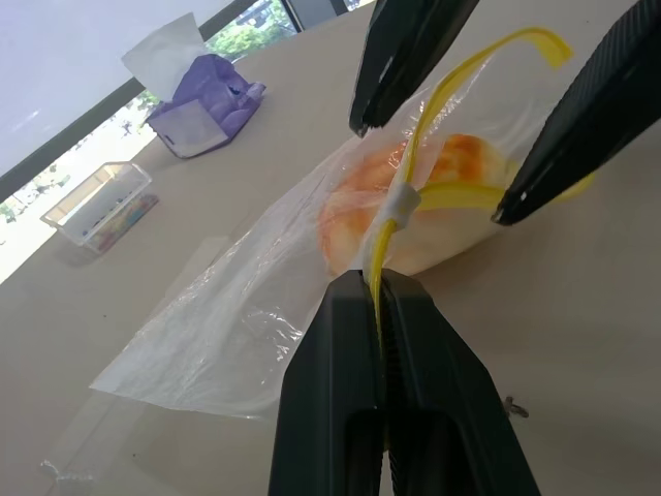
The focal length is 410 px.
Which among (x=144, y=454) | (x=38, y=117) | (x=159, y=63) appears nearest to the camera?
(x=144, y=454)

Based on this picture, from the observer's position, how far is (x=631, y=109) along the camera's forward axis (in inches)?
2.97

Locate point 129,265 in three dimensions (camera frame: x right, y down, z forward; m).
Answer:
(-0.176, 0.011, 0.357)

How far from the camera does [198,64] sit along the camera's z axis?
454 millimetres

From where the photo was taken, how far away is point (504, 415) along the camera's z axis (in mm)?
60

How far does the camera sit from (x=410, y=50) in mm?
92

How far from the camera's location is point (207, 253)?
0.948ft

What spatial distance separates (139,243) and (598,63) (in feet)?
1.249

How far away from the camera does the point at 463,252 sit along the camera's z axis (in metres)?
0.175

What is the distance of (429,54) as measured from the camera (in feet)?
0.310

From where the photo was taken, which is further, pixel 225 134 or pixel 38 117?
pixel 38 117

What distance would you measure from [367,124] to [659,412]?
10.9 cm

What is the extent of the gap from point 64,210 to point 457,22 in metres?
0.482

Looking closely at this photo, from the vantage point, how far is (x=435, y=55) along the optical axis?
9.6 cm

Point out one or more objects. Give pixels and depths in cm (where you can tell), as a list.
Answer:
- orange snack [364,206]
- clear plastic bag [208,340]
- yellow seal strip [380,251]: 9.5 cm

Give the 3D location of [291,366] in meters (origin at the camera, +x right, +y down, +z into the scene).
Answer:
(-0.006, 0.019, 0.068)

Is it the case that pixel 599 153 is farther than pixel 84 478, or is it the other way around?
pixel 84 478

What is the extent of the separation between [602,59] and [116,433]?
9.69 inches
